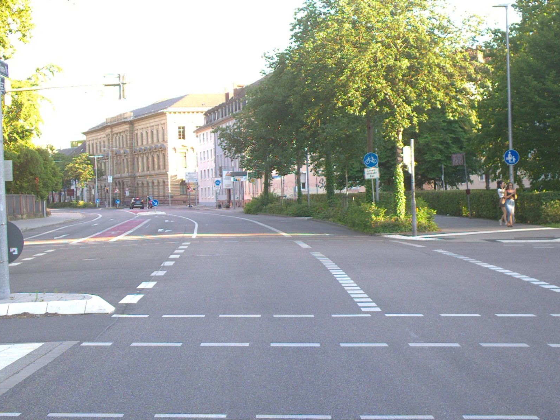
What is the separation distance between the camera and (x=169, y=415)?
8.32 meters

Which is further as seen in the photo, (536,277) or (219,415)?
(536,277)

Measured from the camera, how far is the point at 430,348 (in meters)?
12.1

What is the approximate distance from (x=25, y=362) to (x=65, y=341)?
1644mm

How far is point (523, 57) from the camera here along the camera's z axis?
180 feet

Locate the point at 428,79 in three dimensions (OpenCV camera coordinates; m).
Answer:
(5.11, -4.45, 41.20)

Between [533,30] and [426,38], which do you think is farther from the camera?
[533,30]

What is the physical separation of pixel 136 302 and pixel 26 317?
2326 mm

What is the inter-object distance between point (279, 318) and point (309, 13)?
36.5 m

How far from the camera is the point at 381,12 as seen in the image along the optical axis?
41.5 meters

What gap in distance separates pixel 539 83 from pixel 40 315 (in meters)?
35.4

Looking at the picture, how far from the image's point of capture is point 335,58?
43714 millimetres

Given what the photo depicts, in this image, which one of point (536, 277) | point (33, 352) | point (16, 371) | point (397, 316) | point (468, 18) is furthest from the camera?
point (468, 18)

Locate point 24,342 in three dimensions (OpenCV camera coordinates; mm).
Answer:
(-2680, 1385, 12577)

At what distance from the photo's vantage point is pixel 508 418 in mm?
8325

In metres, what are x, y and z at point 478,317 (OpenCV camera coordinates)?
(2.49, 1.34, 15.07)

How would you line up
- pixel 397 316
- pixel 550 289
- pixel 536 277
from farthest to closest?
pixel 536 277 → pixel 550 289 → pixel 397 316

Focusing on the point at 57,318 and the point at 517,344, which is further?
the point at 57,318

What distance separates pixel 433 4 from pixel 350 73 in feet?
13.6

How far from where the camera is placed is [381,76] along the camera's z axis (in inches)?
1636

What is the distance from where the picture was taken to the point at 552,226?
4389cm

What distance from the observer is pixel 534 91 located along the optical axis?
47.4 metres

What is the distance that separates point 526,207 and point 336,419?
40919 mm
